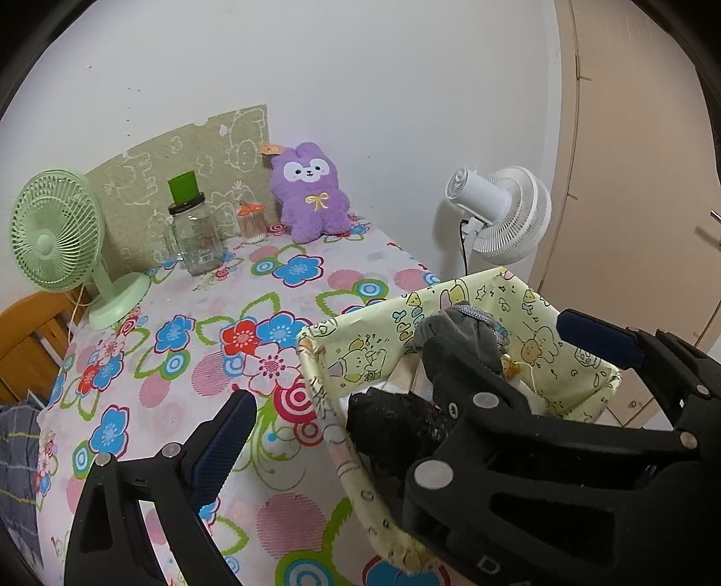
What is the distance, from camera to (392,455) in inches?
5.41

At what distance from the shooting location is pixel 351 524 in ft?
0.546

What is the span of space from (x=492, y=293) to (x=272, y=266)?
348mm

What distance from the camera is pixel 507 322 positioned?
23.6 cm

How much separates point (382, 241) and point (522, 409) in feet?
1.491

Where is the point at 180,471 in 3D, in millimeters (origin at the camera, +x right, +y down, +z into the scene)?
(-56, 48, 61)

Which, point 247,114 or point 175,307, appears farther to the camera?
point 247,114

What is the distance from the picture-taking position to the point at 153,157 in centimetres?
37.7

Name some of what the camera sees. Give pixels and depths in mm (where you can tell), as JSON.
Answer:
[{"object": "purple plush rabbit", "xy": [311, 194], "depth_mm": 472}, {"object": "small swab jar", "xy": [253, 221], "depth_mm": 495}, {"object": "white fan", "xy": [505, 212], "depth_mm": 605}, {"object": "floral tablecloth", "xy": [180, 361], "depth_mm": 295}, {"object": "wooden chair", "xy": [27, 334]}, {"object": "glass jar", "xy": [196, 235]}]

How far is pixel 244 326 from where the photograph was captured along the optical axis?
0.339 m

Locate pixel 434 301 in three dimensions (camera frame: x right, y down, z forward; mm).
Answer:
(56, -11, 215)

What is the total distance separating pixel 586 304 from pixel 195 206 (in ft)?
4.308

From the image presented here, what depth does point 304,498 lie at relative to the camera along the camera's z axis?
183mm

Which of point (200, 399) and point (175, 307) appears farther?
point (175, 307)

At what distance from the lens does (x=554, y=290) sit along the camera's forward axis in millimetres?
1036

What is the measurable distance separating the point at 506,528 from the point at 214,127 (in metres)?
0.649

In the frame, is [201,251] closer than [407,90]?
Yes

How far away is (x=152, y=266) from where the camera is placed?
0.504 m
